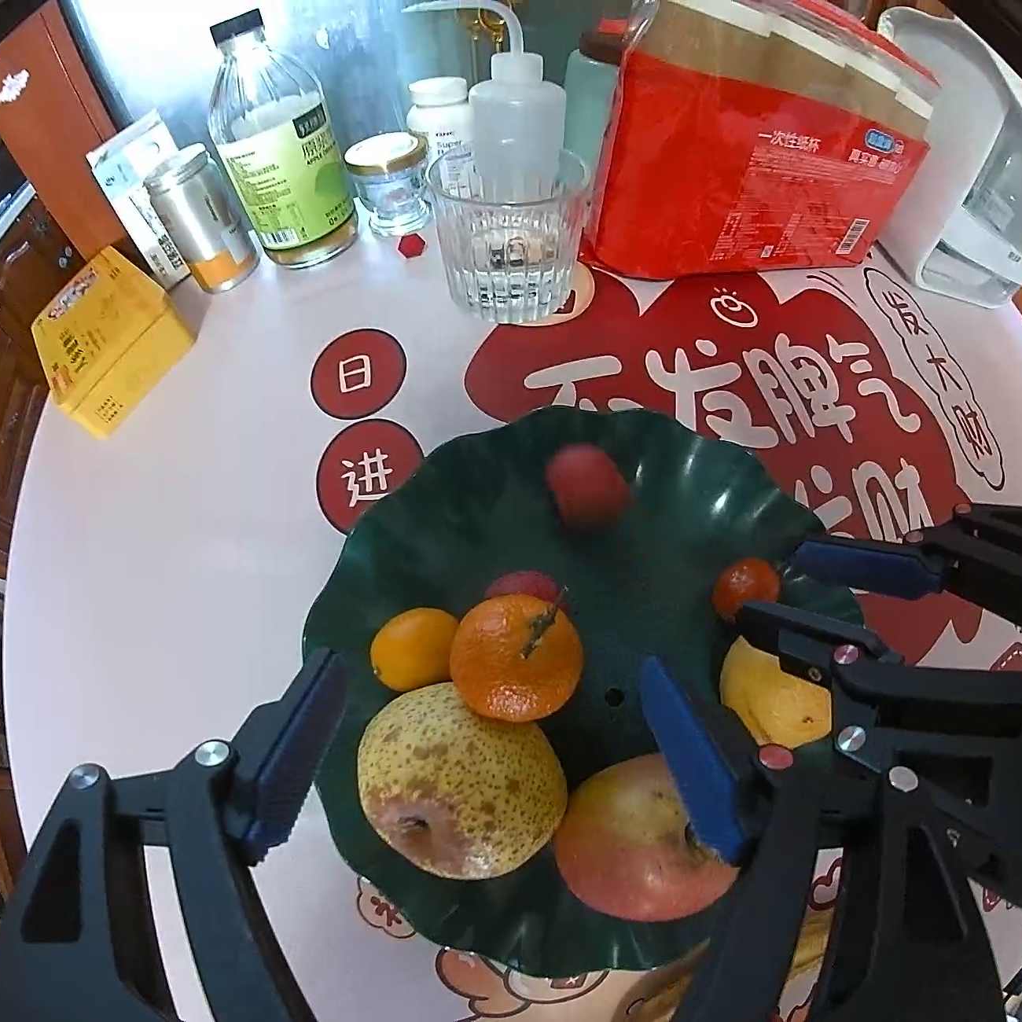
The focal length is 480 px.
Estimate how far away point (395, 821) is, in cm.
13.0
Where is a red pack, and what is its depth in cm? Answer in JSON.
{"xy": [751, 181], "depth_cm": 18.7}
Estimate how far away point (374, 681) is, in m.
0.180
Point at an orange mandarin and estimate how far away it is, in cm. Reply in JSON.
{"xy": [514, 656], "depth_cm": 13.0}
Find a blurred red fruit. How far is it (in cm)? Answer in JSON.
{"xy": [586, 494], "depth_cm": 18.9}
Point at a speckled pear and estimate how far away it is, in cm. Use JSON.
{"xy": [459, 795], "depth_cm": 12.5}
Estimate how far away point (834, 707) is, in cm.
9.1
